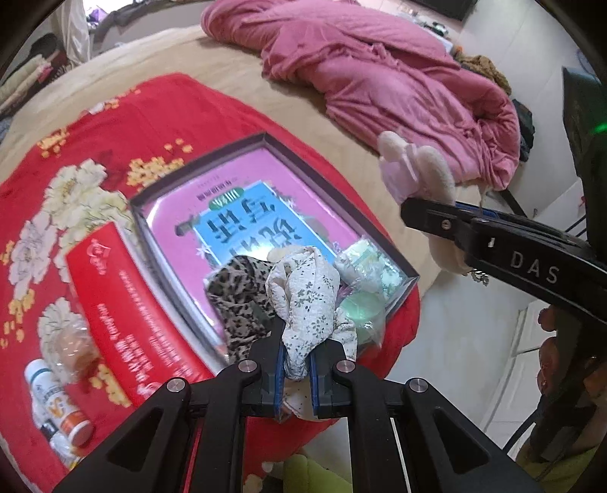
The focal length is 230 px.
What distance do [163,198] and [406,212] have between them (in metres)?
0.286

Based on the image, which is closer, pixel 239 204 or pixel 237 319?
pixel 237 319

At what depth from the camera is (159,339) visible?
0.450ft

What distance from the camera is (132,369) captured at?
0.120 metres

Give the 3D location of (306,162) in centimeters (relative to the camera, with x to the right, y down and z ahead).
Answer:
(0.9, -13.3, 30.1)

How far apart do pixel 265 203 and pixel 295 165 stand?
0.076m

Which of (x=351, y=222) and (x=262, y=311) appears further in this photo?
(x=351, y=222)

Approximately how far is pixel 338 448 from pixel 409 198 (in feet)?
2.615

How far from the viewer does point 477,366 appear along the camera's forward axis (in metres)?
0.777

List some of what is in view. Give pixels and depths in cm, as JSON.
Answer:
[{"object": "blanket", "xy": [159, 110], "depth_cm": 34.9}, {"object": "leopard-print cloth", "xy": [239, 300], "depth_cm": 17.2}, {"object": "white floral cloth", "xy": [309, 303], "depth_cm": 9.9}, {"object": "shallow box", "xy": [266, 138], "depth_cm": 32.6}]

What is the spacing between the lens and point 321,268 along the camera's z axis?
0.371ft

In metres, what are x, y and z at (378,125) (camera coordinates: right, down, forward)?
(0.144, -0.244, 0.359)

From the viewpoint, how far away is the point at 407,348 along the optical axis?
2.469ft

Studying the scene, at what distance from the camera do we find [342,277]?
0.831ft

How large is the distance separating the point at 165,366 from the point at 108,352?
0.162 feet

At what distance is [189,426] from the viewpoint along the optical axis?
0.180ft

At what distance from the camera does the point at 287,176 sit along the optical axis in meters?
0.322

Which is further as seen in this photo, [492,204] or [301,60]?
[492,204]
